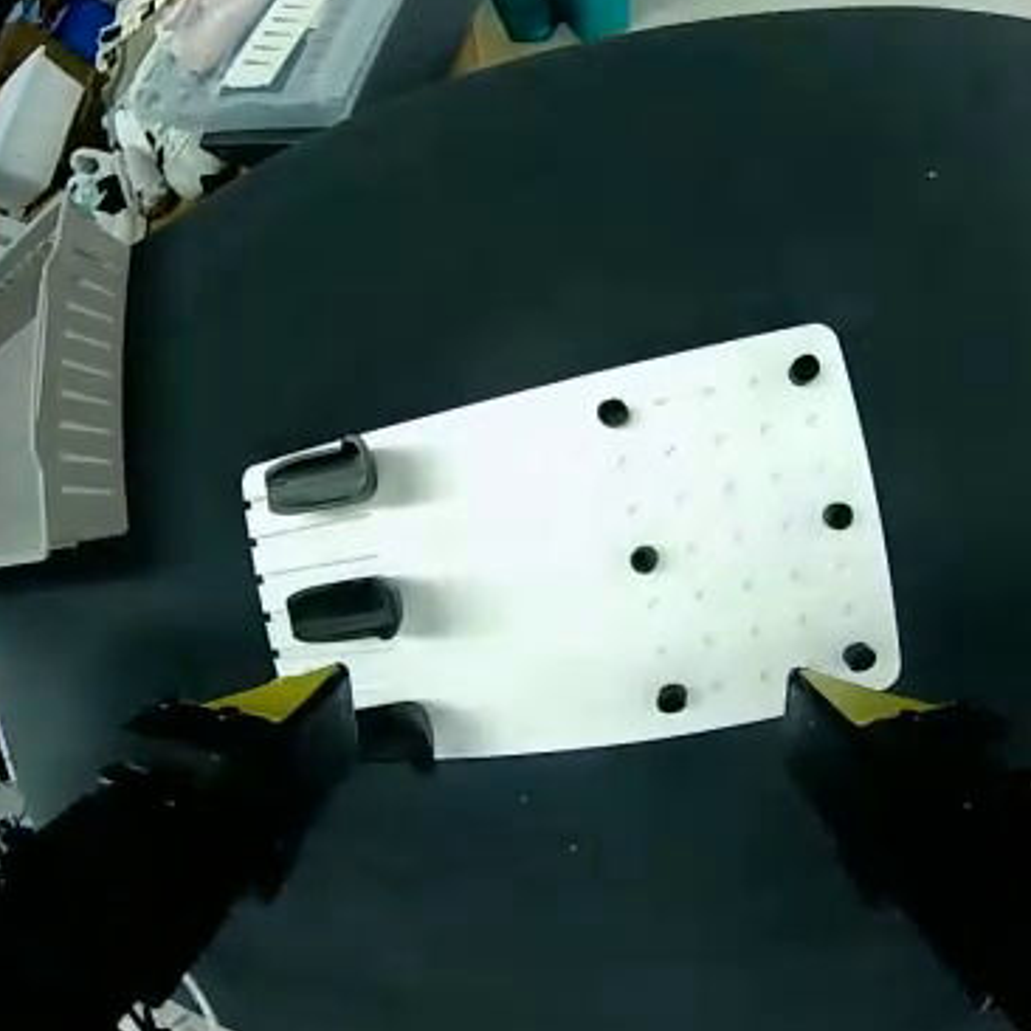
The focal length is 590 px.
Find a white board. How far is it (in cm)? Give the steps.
Position in the image: (511, 514)
Endpoints: (533, 390), (613, 741)
Apparent size = sqrt((613 - 533)^2 + (741 - 390)^2) = 360 px
Real size ≈ 15.7 cm
Distance = focal length * real size / apparent size = 590 * 15.7 / 360 = 25.7 cm
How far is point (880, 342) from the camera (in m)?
0.231
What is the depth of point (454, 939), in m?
0.254
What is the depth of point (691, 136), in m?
0.254
